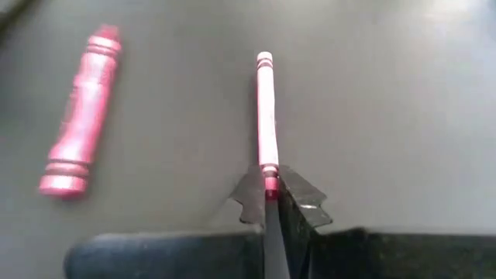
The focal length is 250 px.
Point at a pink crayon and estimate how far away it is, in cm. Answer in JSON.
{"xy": [71, 155], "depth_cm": 10.2}
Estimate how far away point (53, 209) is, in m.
0.095
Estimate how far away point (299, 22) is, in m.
0.193
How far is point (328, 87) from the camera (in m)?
0.164
